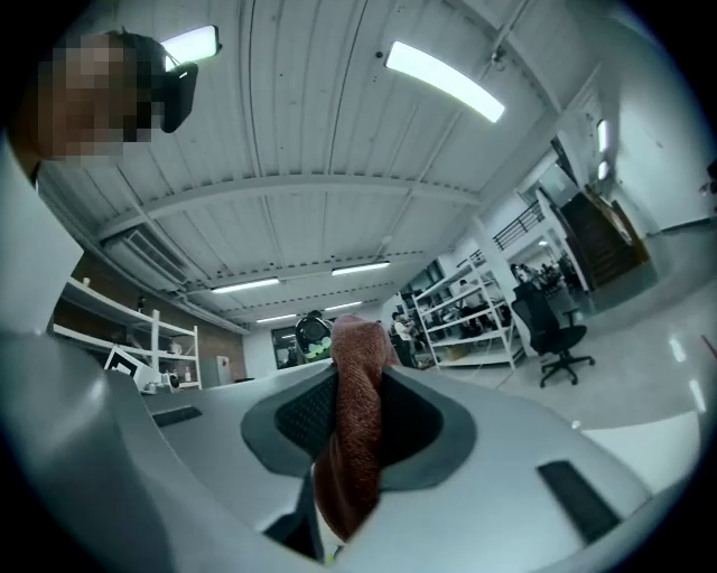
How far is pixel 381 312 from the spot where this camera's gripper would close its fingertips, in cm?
565.1

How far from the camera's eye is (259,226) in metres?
2.125

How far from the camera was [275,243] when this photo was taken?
8.284 feet

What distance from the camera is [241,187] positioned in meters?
1.369

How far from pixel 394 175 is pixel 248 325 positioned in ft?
19.648

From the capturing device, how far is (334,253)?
327.3 cm

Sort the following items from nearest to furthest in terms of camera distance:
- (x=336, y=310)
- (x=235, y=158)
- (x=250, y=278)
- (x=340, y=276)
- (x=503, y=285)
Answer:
(x=235, y=158), (x=503, y=285), (x=250, y=278), (x=340, y=276), (x=336, y=310)

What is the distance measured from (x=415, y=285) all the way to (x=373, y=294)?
1957 millimetres

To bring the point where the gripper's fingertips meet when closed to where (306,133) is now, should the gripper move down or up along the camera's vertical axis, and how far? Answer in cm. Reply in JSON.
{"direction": "up", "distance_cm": 142.9}

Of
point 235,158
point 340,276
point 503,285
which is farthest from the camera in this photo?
point 340,276

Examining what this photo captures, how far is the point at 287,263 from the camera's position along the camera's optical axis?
3136 mm

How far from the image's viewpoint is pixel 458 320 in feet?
9.472

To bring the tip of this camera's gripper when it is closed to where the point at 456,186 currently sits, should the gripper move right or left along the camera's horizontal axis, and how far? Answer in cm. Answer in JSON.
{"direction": "right", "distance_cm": 155.1}

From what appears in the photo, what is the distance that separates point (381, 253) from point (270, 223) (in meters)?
2.357

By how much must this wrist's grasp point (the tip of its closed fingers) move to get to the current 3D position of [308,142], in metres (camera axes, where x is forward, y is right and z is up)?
(1.220, -0.483, 1.396)

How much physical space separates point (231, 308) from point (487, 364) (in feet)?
21.128

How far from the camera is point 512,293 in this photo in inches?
87.04

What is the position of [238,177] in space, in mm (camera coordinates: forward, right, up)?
(1387, -1275, 1099)

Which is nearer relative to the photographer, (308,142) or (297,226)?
(308,142)

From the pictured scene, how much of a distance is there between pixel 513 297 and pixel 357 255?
9.850 ft

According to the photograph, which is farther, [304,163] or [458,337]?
[458,337]

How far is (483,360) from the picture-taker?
2.427m

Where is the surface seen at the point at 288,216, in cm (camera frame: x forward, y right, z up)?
(213.1, -96.9, 89.2)

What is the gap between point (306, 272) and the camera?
130.69 inches

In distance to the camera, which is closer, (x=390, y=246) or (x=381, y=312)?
(x=390, y=246)

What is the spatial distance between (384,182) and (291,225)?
1411 mm

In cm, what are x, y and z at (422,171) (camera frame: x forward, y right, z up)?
(181.4, 78.5, 136.6)
